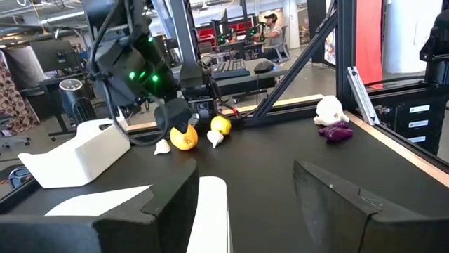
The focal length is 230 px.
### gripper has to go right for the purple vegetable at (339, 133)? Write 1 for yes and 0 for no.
1

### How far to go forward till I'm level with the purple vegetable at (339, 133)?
12.1 inches.

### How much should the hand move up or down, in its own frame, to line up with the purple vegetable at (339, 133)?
Down by 4.0 inches.

